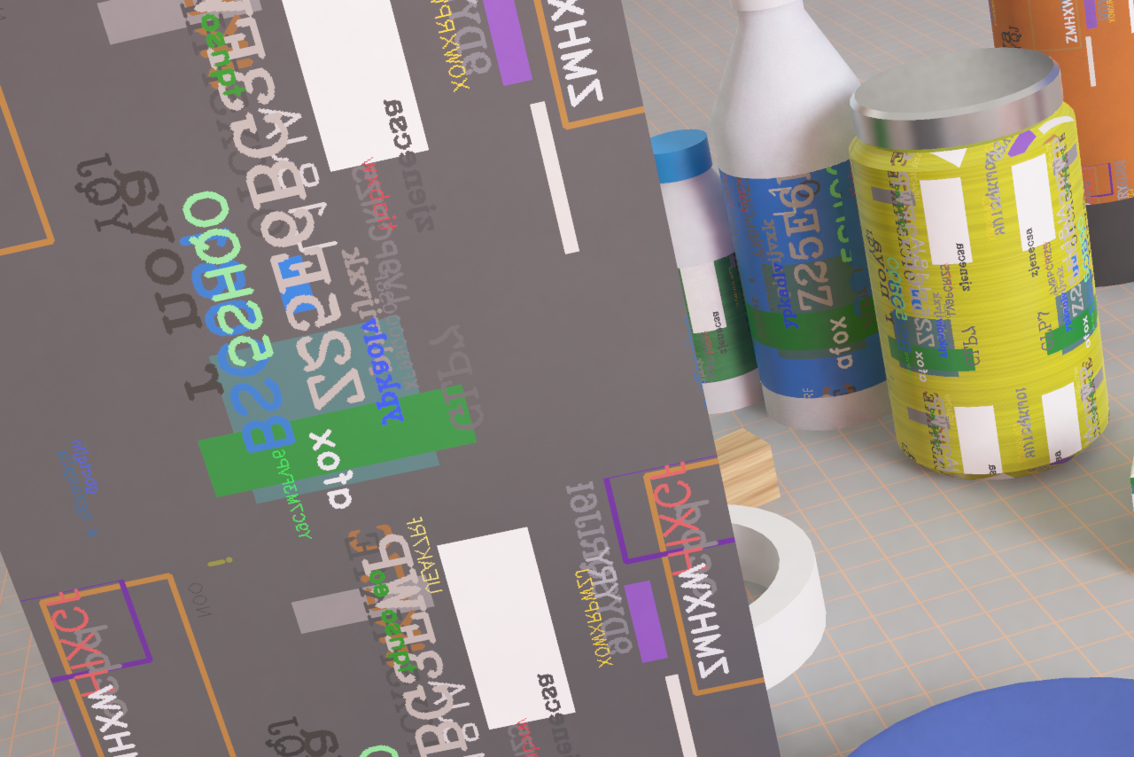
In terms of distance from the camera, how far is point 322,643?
0.507m

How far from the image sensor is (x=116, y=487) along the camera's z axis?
0.487 metres

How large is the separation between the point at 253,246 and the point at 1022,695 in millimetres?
260

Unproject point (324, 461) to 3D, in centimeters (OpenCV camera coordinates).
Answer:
(-6.3, 2.2, 48.5)

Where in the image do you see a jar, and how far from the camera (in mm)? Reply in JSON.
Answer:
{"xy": [980, 261], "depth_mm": 661}

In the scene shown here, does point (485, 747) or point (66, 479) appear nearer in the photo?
point (66, 479)

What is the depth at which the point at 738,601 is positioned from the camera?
50.5 cm

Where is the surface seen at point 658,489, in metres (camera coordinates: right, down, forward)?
(0.024, 0.029, 0.491)

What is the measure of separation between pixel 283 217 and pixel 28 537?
11.4 cm

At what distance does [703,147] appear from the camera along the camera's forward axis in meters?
0.779

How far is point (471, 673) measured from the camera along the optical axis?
51.2 cm

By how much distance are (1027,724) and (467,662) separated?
0.542ft

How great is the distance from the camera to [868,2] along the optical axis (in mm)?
1402

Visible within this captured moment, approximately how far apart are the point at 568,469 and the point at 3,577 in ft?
1.372

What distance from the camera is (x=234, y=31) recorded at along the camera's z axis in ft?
1.444

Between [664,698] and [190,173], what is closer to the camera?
[190,173]

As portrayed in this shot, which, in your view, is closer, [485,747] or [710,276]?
[485,747]

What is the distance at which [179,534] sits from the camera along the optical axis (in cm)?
49.3
